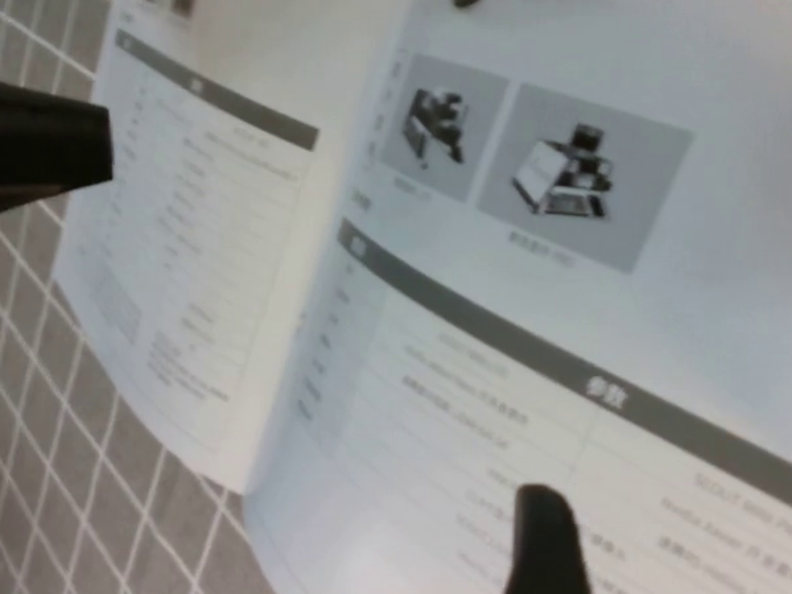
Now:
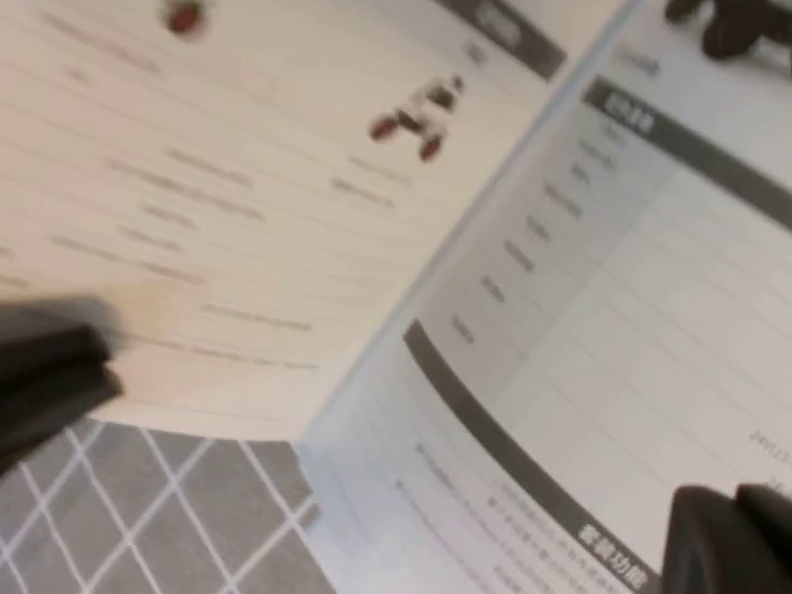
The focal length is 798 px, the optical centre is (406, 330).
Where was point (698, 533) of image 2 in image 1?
on the gripper
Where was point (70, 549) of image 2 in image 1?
out of view
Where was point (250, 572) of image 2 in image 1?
out of view
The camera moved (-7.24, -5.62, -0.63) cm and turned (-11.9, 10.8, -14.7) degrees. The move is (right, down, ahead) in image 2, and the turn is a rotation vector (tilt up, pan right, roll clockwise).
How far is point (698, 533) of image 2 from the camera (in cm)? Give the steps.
Match in image 1: it moves with the camera, so can't triangulate
Depth ≈ 10.0 cm
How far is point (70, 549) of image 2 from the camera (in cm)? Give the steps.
Match in image 1: out of view, so can't triangulate
Depth ≈ 36.2 cm
